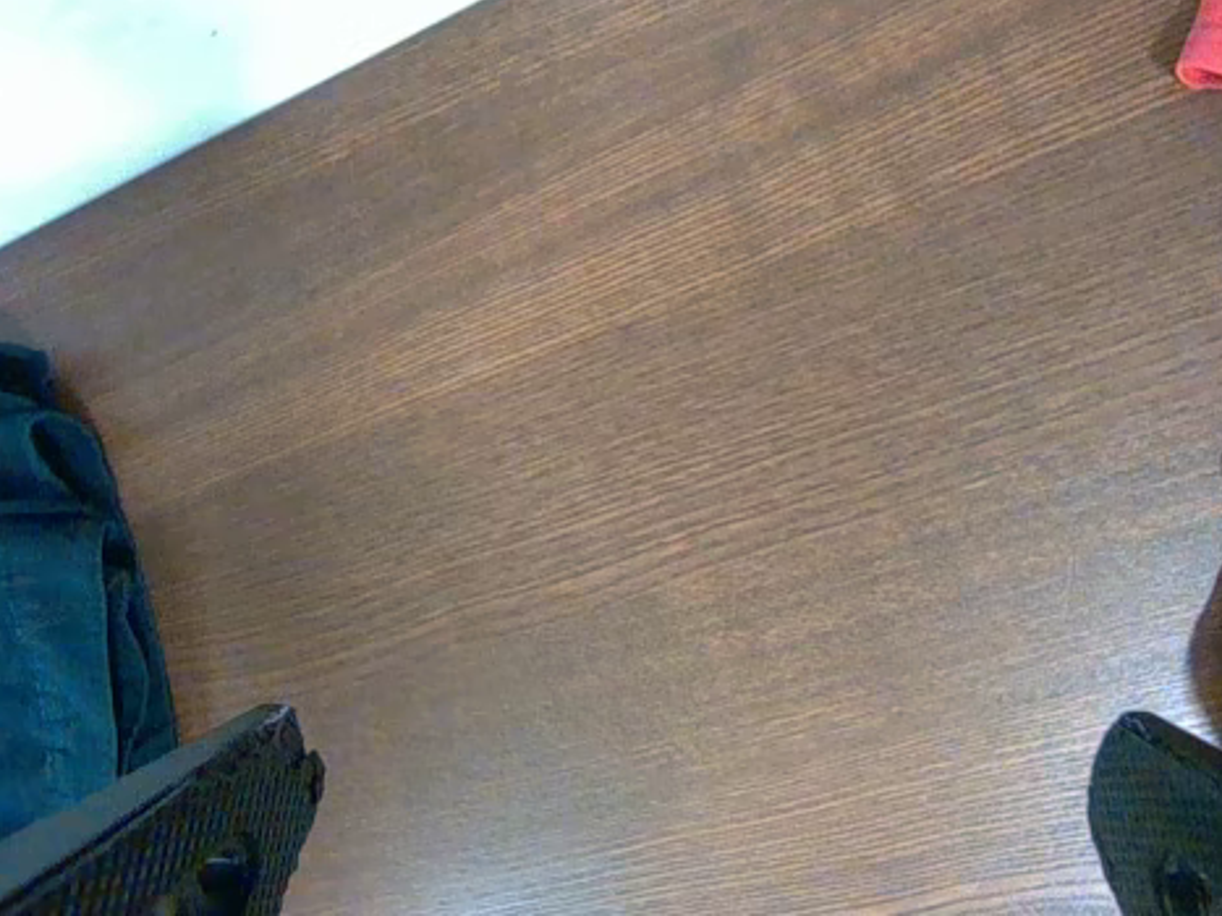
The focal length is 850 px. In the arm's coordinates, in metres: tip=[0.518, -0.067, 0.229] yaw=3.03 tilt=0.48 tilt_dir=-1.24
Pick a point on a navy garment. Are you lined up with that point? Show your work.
Navy garment: at (19, 679)
Where the gripper would land: (839, 535)
Offset right in the image ~ -0.355 m
Offset up in the image ~ -0.072 m
Image right, in the arm's axes = (cos(yaw), sin(yaw)) = (cos(3.03), sin(3.03)) = (-0.994, 0.111)
Image up, in the arm's axes = (-sin(yaw), cos(yaw)) = (-0.111, -0.994)
Move = offset right * image right + offset up * image up = -0.355 * (-0.994, 0.111) + (-0.072) * (-0.111, -0.994) = (0.361, 0.032) m
Goal = tip + move = (0.518, -0.067) + (0.361, 0.032) = (0.879, -0.035) m
Distance to move = sqrt(0.361**2 + 0.032**2) = 0.362 m
Lined up (within 0.02 m)? 0.362 >= 0.02, so no
